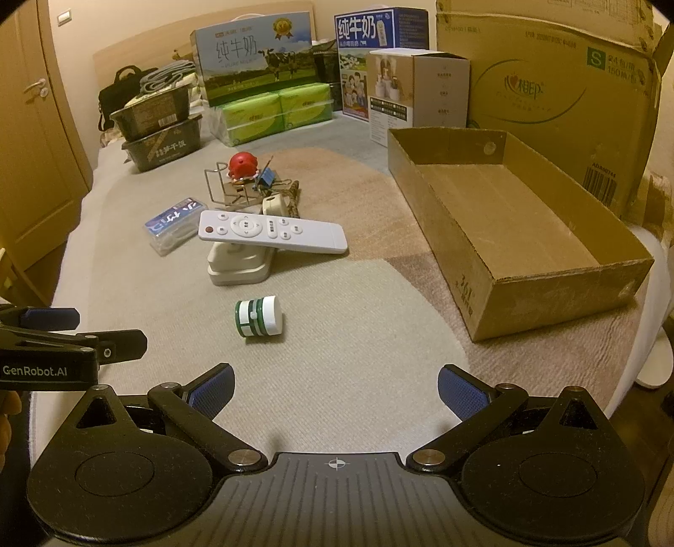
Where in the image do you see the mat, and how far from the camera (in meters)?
[337,344], 0.243 meters

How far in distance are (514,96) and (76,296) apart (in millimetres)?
702

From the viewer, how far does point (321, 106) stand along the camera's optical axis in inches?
25.60

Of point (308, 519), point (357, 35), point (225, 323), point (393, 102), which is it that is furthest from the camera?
point (357, 35)

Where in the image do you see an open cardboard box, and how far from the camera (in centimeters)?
[475, 269], 21.0 centimeters

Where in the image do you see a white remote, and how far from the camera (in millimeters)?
(271, 232), 287 millimeters

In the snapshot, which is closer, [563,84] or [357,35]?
[563,84]

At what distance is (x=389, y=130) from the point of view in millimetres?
412

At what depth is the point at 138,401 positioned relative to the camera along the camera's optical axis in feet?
0.254

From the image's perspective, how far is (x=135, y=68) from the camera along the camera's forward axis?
1.078 metres

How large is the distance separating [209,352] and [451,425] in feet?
0.640

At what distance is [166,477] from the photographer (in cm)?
4.6

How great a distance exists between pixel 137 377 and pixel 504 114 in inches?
23.92

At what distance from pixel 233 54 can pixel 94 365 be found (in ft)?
2.281

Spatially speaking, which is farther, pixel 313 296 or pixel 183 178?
pixel 183 178

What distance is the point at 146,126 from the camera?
543mm

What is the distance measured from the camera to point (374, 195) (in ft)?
1.311

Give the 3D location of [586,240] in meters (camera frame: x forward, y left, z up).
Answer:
(0.289, -0.307, 0.062)

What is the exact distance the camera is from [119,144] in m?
0.924

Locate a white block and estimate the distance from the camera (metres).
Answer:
[238,265], 0.290 metres

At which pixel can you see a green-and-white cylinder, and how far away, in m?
(257,316), 0.235 m

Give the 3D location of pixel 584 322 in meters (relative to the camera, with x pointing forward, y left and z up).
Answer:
(0.223, -0.232, -0.029)
